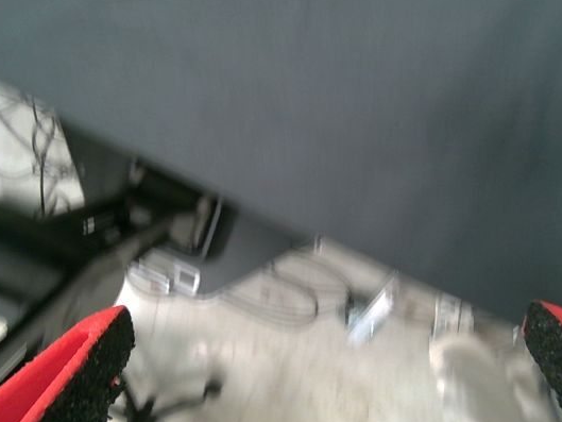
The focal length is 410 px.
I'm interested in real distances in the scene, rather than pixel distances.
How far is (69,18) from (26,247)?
14.06 inches

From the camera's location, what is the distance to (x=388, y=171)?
15.9cm

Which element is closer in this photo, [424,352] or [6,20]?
[6,20]

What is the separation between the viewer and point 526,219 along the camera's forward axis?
152mm

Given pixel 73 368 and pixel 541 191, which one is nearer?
pixel 73 368

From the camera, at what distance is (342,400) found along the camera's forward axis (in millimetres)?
1428

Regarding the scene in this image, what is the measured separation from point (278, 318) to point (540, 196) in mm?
1265

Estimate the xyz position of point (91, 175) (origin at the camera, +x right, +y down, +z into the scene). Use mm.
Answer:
(-410, -76, 901)

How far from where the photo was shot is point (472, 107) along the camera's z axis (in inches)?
5.54

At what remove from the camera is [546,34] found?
0.411ft

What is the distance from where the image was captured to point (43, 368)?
72 mm

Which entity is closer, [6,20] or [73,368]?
[73,368]

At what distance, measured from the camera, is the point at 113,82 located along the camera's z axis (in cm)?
17.3

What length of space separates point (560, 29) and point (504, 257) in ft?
0.27

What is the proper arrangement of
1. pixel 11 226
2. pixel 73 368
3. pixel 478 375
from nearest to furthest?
pixel 73 368
pixel 11 226
pixel 478 375

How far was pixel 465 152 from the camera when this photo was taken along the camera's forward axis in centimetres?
14.8

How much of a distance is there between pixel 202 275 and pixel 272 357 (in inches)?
25.15

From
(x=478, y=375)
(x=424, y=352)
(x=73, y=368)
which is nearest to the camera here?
(x=73, y=368)

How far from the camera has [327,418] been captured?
4.868 ft

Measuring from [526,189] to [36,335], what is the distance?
1.467 ft

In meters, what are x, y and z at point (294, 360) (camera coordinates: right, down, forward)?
(0.048, 0.522, 1.412)

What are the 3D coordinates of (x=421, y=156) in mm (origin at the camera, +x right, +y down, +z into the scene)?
(53, -20, 153)

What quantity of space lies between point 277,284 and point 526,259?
1.17m
